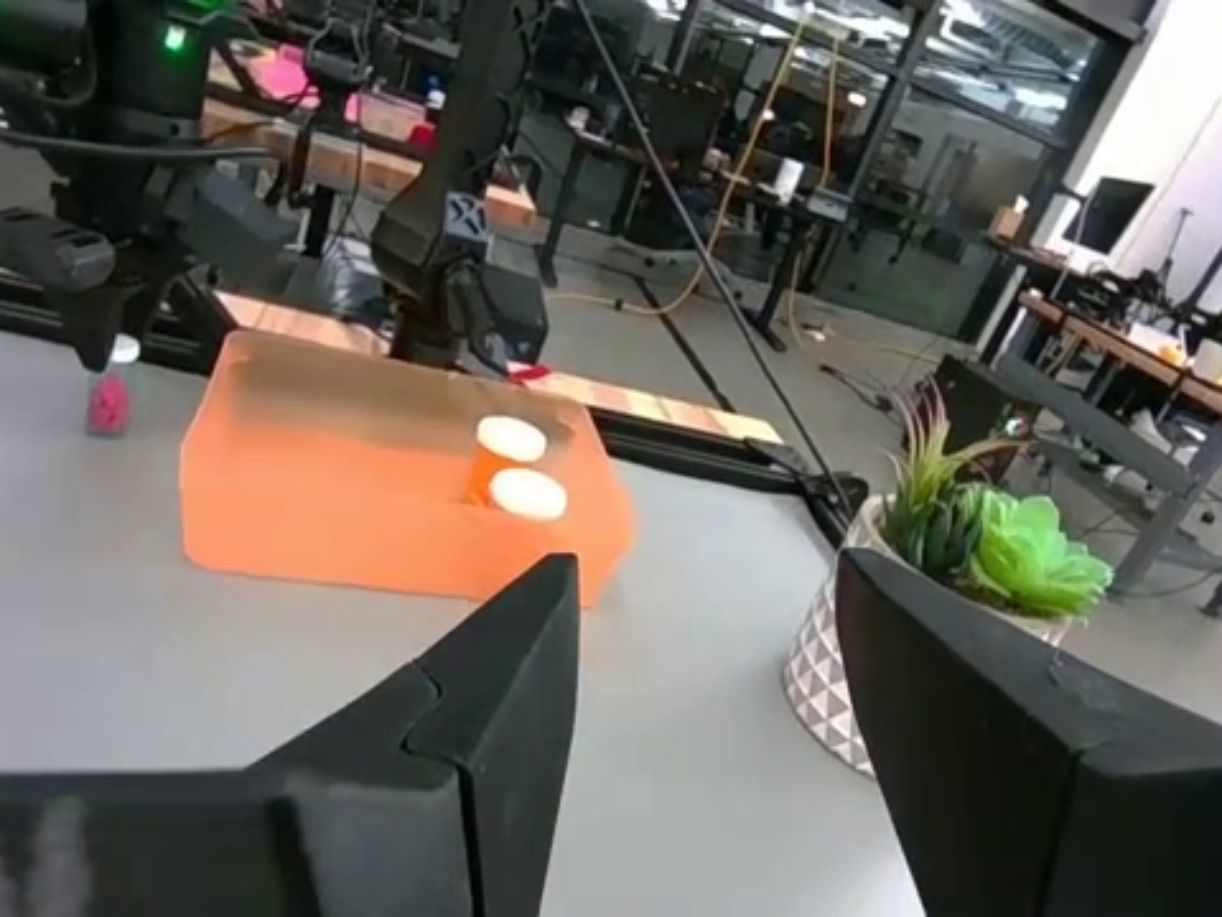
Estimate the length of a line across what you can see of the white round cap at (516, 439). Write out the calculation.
Physical span ~ 4.5 cm
Edges: (480, 425), (544, 451)
Span in the image = sqrt((544 - 480)**2 + (451 - 425)**2) = 69 px
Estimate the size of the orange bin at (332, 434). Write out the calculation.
Physical span ~ 24.3 cm
Edges: (185, 443), (629, 507)
Span in the image = sqrt((629 - 185)**2 + (507 - 443)**2) = 449 px
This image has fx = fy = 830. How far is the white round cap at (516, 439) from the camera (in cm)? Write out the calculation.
Distance from the camera = focal length * physical span / span in the image = 830 * 4.5 / 69 = 54.1 cm
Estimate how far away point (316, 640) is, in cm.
41.5
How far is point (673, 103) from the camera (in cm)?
349.1
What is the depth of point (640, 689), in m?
0.47
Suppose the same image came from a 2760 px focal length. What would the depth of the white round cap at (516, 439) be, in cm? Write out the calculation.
Distance from the camera = focal length * physical span / span in the image = 2760 * 4.5 / 69 = 180.0 cm
